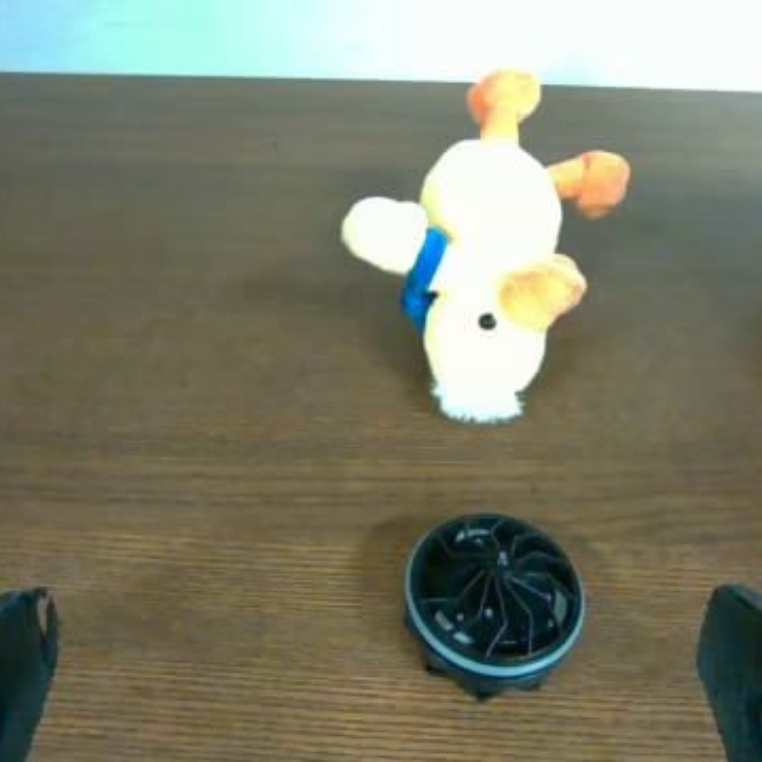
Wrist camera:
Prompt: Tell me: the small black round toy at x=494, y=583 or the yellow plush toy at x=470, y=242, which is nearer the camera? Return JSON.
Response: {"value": "small black round toy"}

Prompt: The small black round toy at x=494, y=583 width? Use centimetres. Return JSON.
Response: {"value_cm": 5.0}

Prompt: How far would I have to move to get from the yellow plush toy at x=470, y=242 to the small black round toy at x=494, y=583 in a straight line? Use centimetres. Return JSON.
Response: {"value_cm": 13.8}

